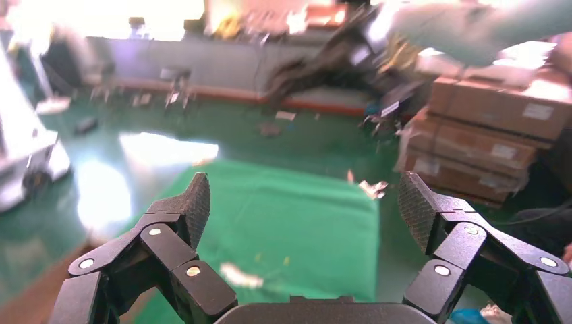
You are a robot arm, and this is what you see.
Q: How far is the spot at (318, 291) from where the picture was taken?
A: about 57.2 cm
